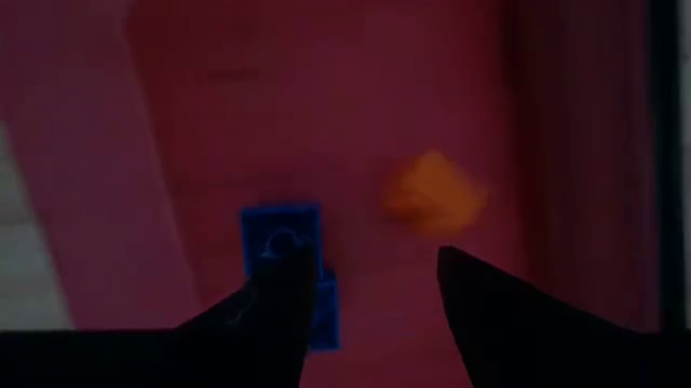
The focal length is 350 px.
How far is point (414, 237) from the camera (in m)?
0.180
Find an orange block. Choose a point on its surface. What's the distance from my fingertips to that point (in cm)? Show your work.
Where the fingertips would meet: pixel (382, 255), depth ≈ 10.9 cm
Orange block: pixel (435, 201), depth ≈ 17.9 cm
Forward = object depth - fingertip depth = 17.9 - 10.9 = 7.0 cm
Right of the fingertips ≈ 3.4 cm
Down from the fingertips ≈ -1.6 cm
Straight-line distance = √(forward² + right² + down²) = √(7.0² + 3.4² + (-1.6)²) = 7.9 cm
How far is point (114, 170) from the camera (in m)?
0.158
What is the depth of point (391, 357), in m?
0.187
